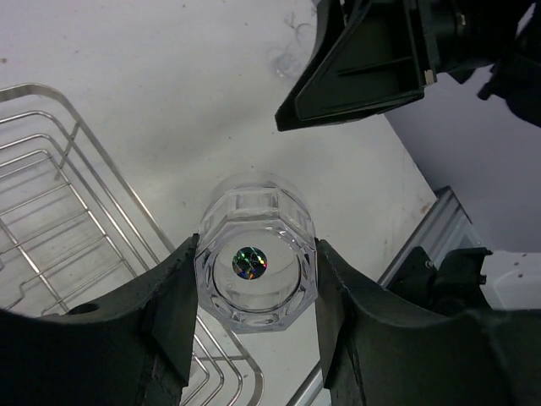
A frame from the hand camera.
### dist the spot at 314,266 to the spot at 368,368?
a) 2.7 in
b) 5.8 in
a

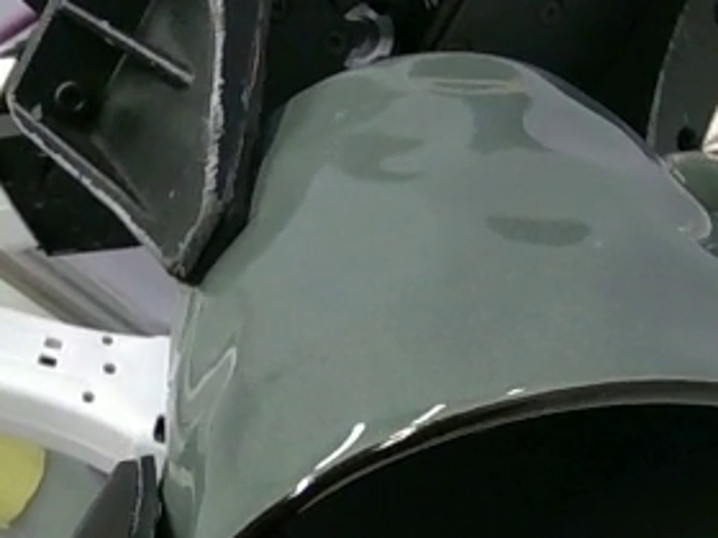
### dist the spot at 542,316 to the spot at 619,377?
0.4 in.

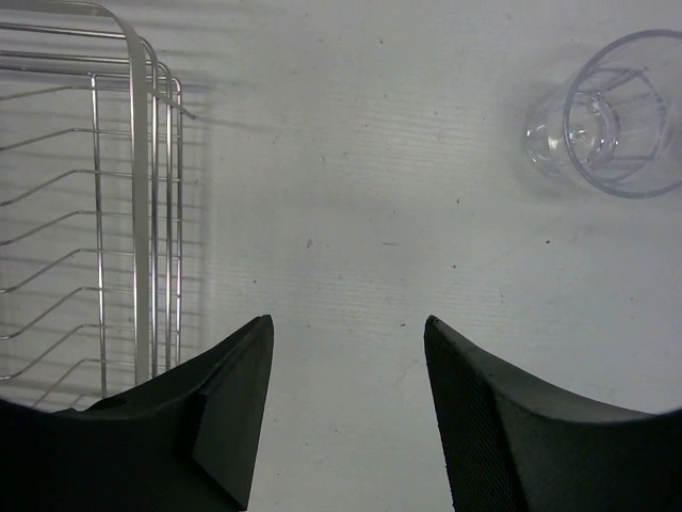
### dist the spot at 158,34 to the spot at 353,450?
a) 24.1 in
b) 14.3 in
b

